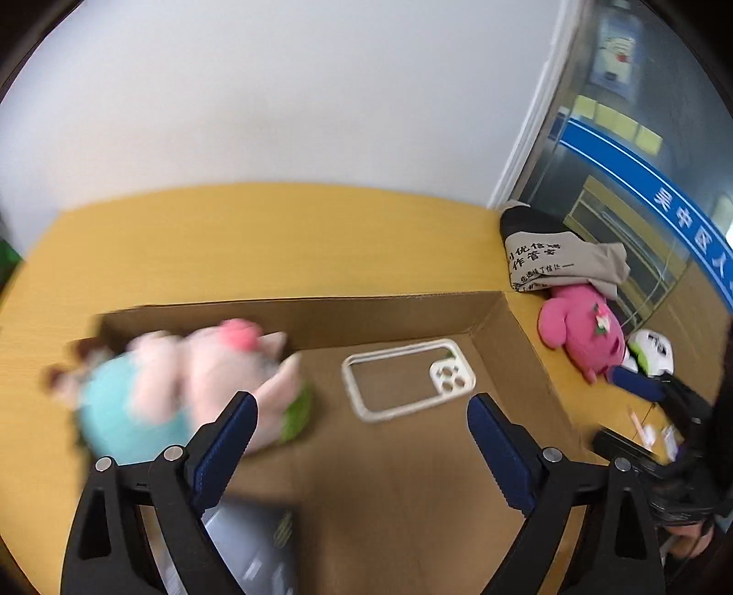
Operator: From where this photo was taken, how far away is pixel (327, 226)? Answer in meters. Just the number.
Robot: 0.495
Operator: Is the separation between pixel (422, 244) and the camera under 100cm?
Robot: yep
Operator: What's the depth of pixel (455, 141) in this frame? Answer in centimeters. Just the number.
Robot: 62.6
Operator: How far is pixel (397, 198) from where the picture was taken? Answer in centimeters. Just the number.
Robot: 66.8
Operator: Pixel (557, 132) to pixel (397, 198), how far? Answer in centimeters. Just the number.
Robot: 60.6
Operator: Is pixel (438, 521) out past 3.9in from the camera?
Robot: yep
